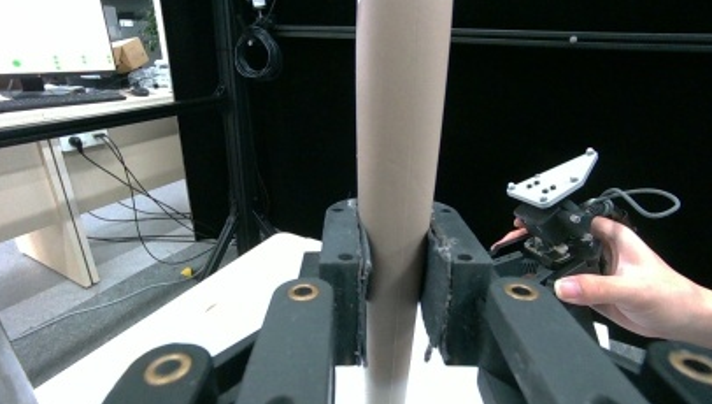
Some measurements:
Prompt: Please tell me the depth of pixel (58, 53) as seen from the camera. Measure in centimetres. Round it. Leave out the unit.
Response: 147

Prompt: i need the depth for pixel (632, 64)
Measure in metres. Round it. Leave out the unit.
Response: 0.93

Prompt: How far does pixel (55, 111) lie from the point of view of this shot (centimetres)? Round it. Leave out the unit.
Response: 124

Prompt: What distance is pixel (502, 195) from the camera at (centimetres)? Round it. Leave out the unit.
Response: 117

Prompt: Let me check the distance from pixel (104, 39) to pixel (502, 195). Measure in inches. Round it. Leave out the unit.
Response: 67

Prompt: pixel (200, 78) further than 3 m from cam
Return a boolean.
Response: false

